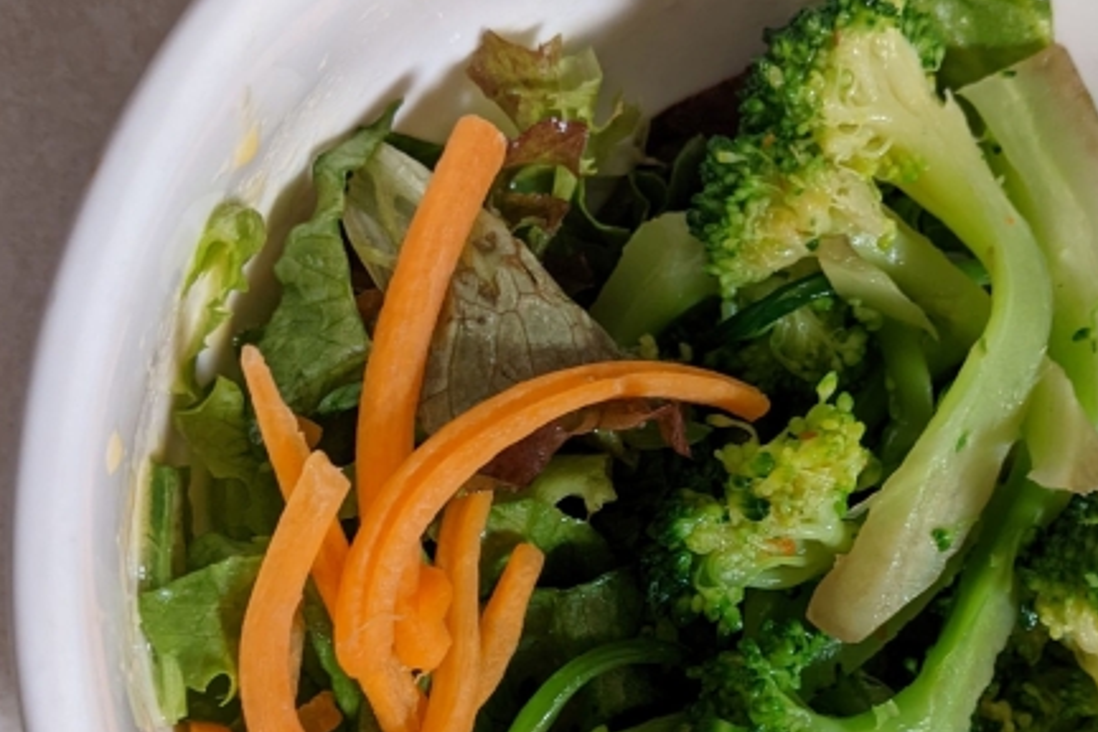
Could you tell me how far apart the broccoli stem at pixel <972, 392> and the lettuce leaf at pixel <321, 285> really are (millimeters)? Just the number. 71
distance from camera to the broccoli stem at pixel <972, 392> (millimeters)? Just the number. 237
Find the distance between the chopped broccoli at pixel <829, 186> and the camera. Report lengths in millimeters. Just the number. 237
